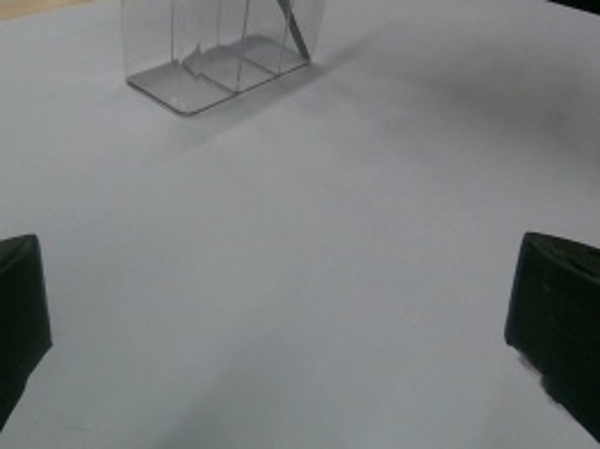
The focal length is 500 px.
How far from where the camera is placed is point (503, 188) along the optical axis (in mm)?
283

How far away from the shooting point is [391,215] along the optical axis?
247 millimetres

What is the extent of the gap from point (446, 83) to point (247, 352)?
273mm

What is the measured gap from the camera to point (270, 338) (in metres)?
0.18

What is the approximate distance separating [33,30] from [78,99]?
10.1 centimetres

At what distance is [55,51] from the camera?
307 millimetres

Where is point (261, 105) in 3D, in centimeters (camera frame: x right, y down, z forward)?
(-2.4, -7.2, 30.1)

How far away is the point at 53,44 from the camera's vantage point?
0.31m

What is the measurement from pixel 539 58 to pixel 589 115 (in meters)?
0.09

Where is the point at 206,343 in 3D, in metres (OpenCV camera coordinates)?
(-0.034, 0.042, 0.174)

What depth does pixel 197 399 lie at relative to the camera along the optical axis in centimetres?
15.7

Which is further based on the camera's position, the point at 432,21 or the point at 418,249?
the point at 432,21

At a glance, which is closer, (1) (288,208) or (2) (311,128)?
(1) (288,208)

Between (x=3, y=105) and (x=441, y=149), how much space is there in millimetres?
250

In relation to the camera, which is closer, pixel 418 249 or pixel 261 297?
pixel 261 297

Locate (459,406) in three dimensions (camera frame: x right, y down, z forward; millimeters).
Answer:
(53, 62, 178)

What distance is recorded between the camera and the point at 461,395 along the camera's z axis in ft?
0.59

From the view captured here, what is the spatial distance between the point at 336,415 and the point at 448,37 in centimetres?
36.9

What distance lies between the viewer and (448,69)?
1.280 feet

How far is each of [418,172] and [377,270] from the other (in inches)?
3.30

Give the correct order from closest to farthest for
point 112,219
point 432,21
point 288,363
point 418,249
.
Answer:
point 288,363 → point 112,219 → point 418,249 → point 432,21

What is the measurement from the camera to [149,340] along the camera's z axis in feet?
0.56

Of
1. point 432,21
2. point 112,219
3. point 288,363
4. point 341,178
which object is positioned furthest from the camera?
point 432,21
